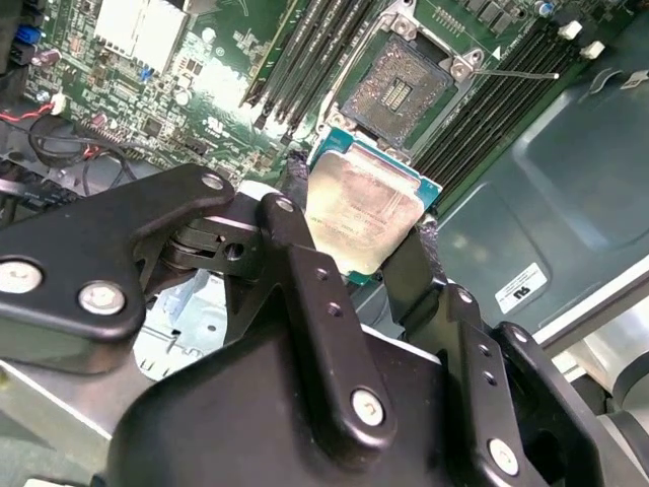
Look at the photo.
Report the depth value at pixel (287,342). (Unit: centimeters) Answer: 7.4 cm
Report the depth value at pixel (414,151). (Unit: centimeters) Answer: 29.0 cm
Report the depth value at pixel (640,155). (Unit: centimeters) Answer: 19.7 cm
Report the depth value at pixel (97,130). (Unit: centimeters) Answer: 28.9 cm
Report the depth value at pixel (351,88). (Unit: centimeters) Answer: 26.5 cm
